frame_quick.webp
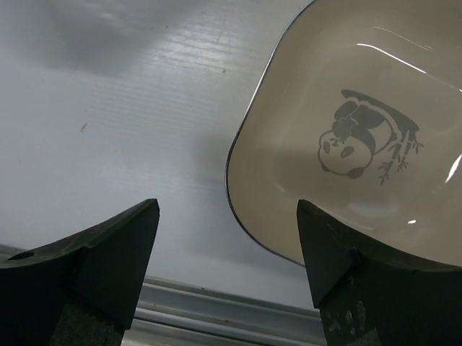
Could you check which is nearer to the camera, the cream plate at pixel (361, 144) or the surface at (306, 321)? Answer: cream plate at pixel (361, 144)
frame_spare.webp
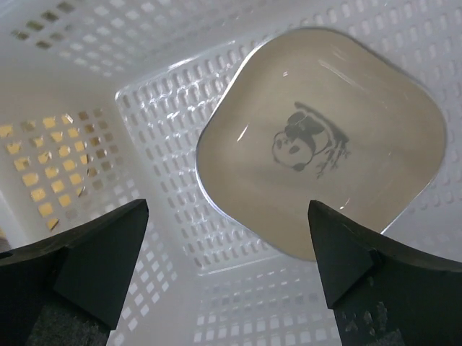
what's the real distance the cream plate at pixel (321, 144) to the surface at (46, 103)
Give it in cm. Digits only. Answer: 19.8
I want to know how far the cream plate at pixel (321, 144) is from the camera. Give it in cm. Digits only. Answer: 22.3
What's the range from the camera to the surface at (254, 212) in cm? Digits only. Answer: 24.6
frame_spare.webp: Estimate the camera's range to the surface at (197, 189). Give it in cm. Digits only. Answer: 24.9
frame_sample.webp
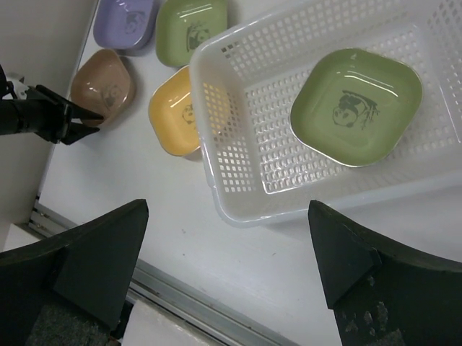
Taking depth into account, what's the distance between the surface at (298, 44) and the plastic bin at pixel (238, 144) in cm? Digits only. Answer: 17.0
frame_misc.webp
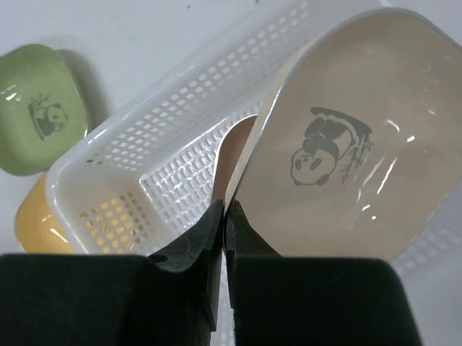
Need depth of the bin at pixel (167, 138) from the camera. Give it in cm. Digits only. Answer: 32.3
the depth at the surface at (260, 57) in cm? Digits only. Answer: 27.6
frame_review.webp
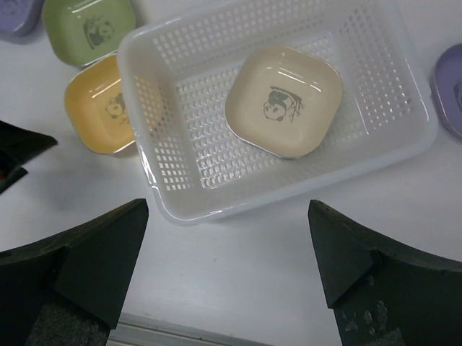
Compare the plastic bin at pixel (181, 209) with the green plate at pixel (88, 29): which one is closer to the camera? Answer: plastic bin
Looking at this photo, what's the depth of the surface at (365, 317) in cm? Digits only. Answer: 8.3
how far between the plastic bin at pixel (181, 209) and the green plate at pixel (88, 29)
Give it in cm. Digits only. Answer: 36.9
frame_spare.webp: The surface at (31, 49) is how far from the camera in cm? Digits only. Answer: 15.9
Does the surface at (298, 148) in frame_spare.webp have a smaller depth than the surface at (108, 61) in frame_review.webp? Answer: Yes
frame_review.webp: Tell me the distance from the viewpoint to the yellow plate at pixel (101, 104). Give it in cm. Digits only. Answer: 46.8
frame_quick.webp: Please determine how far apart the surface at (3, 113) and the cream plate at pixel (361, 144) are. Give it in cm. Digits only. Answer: 23.3
